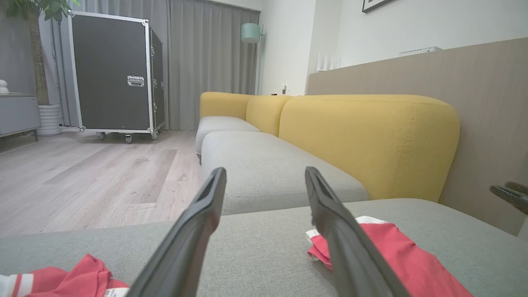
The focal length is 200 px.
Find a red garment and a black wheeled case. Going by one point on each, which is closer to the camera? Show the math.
Red garment: pixel (396, 256), depth ≈ 25.7 cm
Black wheeled case: pixel (116, 74), depth ≈ 201.8 cm
Depths: 25.7 < 201.8
Answer: red garment
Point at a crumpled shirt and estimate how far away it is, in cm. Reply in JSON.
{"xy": [62, 276], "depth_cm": 20.1}
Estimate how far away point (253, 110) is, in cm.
239.3
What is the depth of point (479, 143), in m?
0.703
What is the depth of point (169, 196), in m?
1.203
